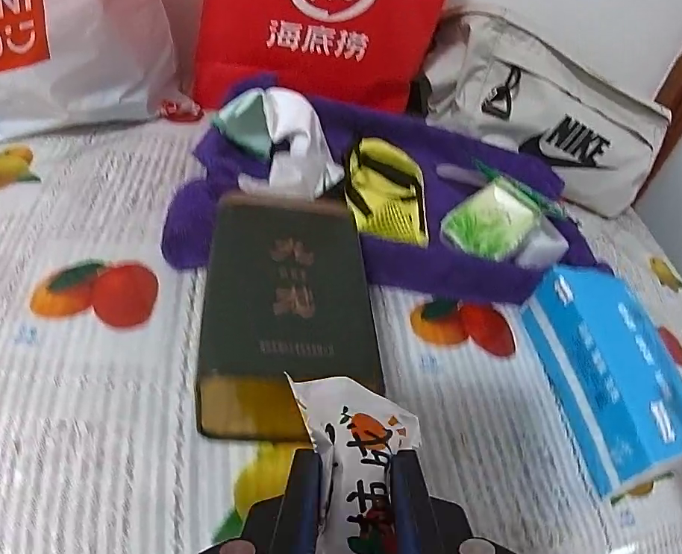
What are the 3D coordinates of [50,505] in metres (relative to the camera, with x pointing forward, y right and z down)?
(0.160, -0.136, 0.099)

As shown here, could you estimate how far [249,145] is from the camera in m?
0.357

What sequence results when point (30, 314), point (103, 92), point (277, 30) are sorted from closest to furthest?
1. point (30, 314)
2. point (103, 92)
3. point (277, 30)

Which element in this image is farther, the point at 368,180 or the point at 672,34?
the point at 672,34

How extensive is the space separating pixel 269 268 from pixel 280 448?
89 millimetres

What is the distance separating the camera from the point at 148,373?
0.735 feet

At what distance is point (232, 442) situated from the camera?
0.211 m

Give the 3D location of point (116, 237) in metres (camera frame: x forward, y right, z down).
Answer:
(0.285, -0.151, -0.031)

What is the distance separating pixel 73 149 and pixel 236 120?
0.152m

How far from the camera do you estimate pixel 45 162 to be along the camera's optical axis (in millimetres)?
322

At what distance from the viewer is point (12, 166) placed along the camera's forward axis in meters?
0.309

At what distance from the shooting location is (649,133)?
493mm

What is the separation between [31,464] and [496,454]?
25.5 cm

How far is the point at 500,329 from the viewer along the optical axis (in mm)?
320

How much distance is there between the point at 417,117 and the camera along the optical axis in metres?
0.545

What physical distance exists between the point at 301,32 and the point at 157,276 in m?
0.276

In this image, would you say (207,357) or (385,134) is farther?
(385,134)
